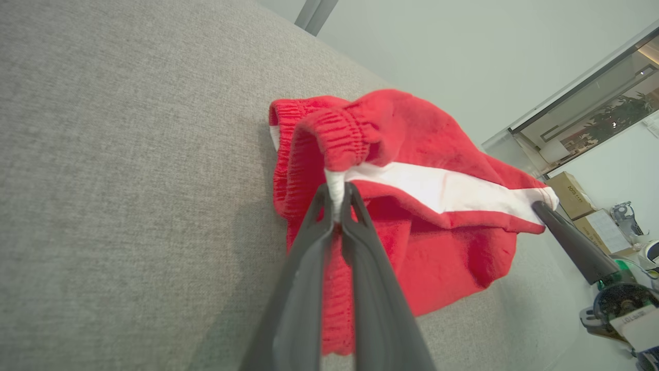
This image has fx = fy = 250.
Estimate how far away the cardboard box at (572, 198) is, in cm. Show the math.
Physical size ≈ 49.6 cm
Endpoints: (556, 176), (584, 215)
Size in the image = √((584 − 556)² + (215 − 176)²) = 48 px
Depth = focal length × physical size / size in the image = 250 × 49.6 / 48 = 258.3 cm
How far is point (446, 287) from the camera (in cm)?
18.6
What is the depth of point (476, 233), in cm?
20.4
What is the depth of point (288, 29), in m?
0.280
